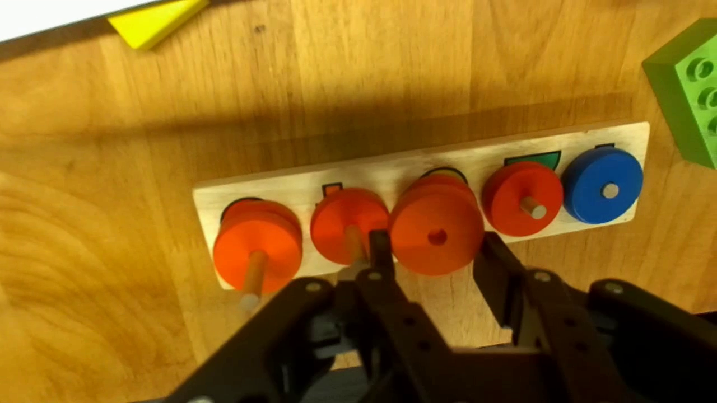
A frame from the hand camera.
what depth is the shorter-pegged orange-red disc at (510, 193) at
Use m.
Around 0.178 m.
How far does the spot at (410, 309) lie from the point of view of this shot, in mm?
Around 101 mm.
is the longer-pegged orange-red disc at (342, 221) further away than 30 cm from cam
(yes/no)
No.
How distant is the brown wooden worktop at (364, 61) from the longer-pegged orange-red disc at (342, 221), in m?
Around 0.069 m.
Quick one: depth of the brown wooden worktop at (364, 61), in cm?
Around 17.6 cm.
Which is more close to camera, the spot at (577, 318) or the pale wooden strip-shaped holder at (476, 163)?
The spot at (577, 318).
